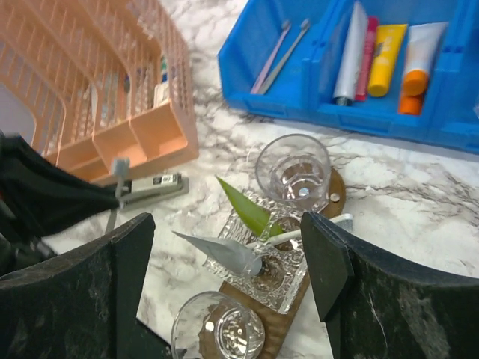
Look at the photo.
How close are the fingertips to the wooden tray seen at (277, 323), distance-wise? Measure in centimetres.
About 25.4 centimetres
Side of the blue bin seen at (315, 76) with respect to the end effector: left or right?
Right
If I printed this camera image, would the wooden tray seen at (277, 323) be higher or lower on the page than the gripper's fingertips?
Lower
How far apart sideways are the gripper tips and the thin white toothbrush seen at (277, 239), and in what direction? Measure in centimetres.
Right 4.7 centimetres
